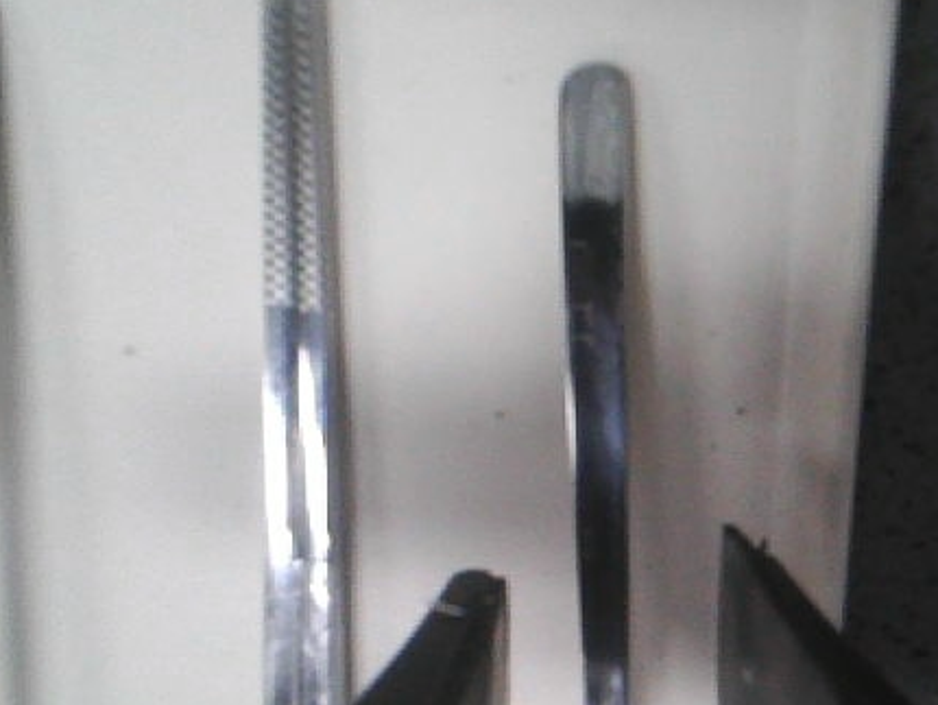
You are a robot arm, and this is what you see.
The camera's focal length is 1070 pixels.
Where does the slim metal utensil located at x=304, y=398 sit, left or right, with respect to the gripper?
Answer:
left
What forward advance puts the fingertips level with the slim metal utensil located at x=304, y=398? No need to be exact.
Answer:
0.04 m
